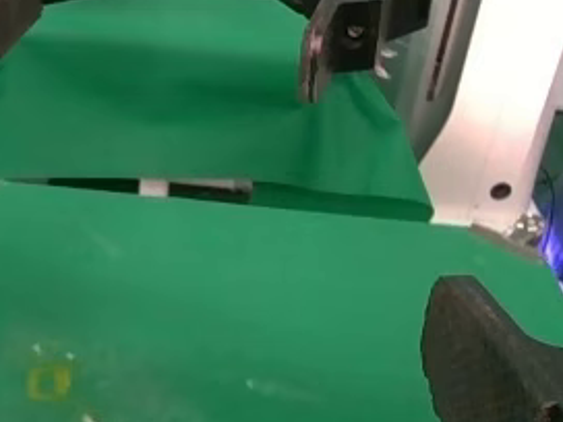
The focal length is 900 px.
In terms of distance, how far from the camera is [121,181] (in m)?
1.484

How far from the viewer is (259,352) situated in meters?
0.728

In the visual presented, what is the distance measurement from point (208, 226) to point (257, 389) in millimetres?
229

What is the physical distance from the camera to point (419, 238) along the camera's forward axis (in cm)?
92.3

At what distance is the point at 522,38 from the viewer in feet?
6.275

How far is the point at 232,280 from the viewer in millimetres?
807

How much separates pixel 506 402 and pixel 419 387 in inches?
23.93

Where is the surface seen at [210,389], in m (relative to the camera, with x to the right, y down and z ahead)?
(-0.055, 0.135, 0.678)

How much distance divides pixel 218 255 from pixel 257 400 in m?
0.191

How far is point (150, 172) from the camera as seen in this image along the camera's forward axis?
4.808 feet

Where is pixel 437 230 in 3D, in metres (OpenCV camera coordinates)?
(0.146, 0.020, 0.945)

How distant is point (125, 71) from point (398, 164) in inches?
17.05

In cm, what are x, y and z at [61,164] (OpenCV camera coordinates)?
(-35.6, -7.6, 142.9)

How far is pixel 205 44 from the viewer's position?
137.3cm

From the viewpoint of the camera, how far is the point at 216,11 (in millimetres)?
1485

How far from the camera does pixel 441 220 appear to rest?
2.118 meters
